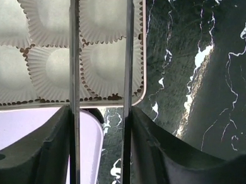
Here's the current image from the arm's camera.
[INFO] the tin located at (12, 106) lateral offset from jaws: left: 92 millimetres
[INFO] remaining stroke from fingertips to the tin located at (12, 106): 64 millimetres
